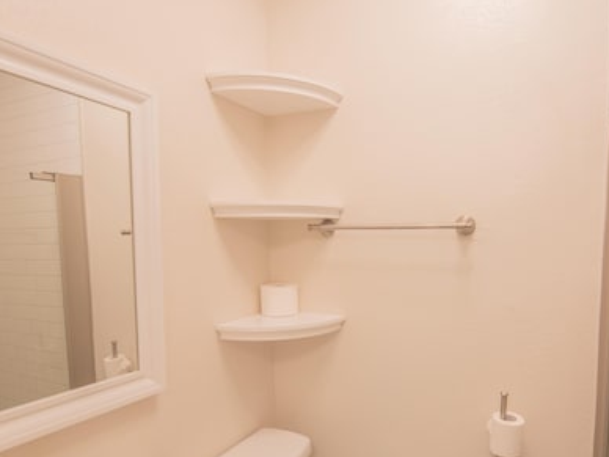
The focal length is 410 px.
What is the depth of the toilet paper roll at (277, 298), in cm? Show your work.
Endpoints: (259, 300), (298, 300)
Real span ≈ 13.5 cm
Span in pixels = 298 - 259 = 39 px
Depth = focal length × real span / span in pixels = 410 × 13.5 / 39 = 141.9 cm
